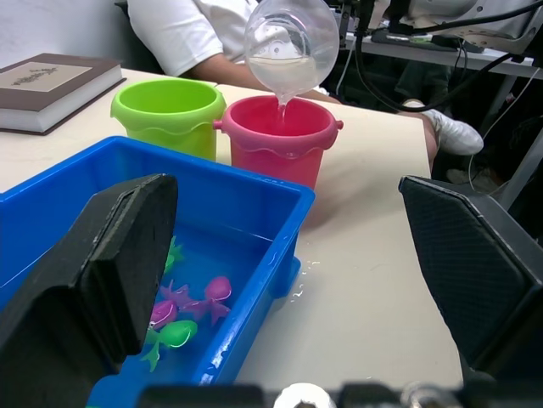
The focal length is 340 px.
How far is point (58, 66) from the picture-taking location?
600 millimetres

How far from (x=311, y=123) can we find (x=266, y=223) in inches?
5.51

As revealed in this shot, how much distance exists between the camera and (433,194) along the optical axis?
8.1 centimetres

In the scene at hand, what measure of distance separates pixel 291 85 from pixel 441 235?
0.271m

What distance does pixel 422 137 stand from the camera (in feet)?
1.784

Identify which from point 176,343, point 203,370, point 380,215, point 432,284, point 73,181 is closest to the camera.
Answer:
point 432,284

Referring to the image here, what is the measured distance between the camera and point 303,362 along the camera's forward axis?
22.6cm

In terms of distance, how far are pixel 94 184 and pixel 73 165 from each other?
27 millimetres

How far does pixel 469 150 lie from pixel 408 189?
41.47 inches

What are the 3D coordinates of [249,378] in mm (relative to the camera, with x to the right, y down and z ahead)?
(-14, 113, 211)

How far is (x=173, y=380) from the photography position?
0.199 meters

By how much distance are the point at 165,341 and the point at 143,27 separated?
859mm

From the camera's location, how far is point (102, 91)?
0.593 meters

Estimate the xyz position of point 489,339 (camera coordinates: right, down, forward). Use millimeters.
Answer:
(42, 27, 63)

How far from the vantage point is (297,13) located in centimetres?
29.7

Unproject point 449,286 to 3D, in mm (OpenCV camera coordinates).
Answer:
(41, 19, 74)

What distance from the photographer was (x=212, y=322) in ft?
0.758

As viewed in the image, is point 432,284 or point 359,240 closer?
point 432,284

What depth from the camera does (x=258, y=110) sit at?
1.204ft

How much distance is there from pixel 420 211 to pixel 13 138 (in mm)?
548

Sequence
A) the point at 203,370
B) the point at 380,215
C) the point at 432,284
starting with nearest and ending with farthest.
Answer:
the point at 432,284
the point at 203,370
the point at 380,215

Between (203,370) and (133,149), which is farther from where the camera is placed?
(133,149)
